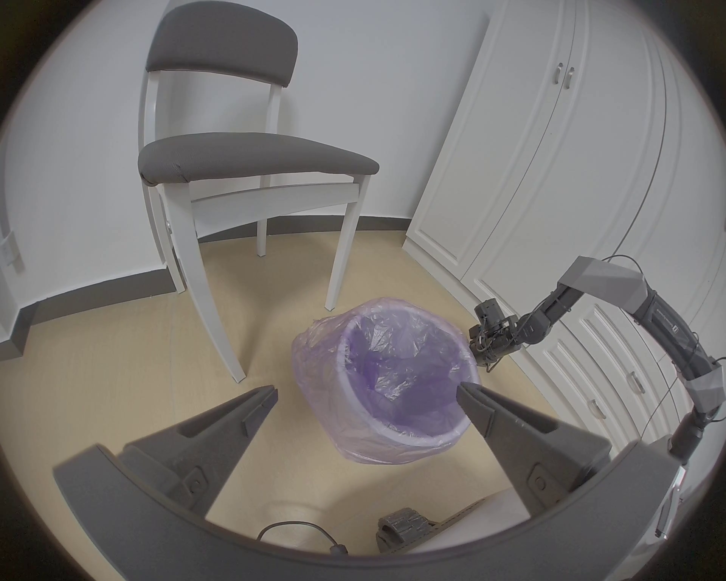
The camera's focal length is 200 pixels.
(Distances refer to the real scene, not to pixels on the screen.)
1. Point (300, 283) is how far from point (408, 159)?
0.884 meters
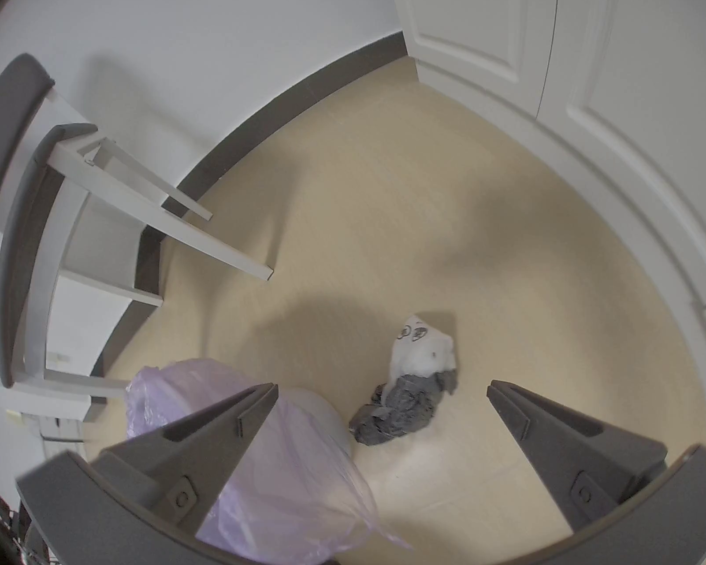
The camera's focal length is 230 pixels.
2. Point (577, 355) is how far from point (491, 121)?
0.481 meters
